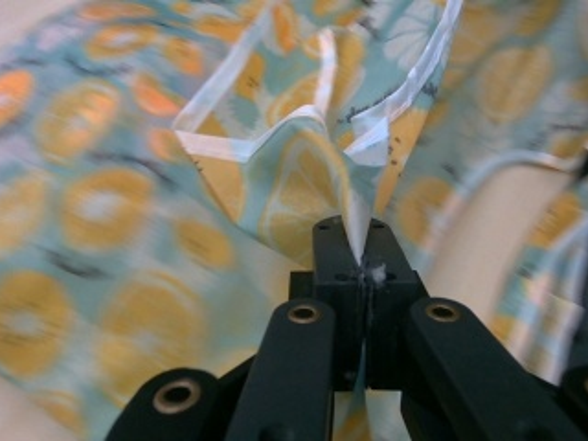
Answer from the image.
Q: Estimate the distance from the camera to the spot at pixel column 585, row 256. Give it in inches. Tell me briefly.
A: Its depth is about 9 inches.
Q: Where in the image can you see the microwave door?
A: I don't see any microwave door in this image.
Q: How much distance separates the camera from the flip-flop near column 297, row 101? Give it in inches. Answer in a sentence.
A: I'd need a view that shows the flip-flop, and this one doesn't.
Q: Do you have the fabric in sight? Yes or no?
A: yes
